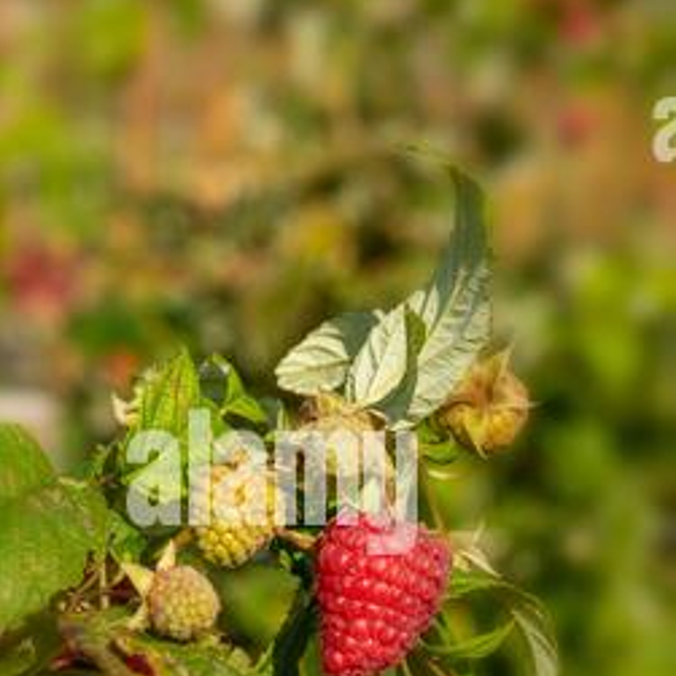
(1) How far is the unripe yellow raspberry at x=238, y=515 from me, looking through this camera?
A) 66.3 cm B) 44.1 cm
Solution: B
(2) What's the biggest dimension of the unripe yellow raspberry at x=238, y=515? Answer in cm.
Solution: 1.5 cm
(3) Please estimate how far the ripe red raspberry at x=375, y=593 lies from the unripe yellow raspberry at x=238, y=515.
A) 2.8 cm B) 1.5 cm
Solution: A
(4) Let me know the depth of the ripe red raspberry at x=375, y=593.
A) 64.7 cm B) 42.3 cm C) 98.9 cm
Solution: B
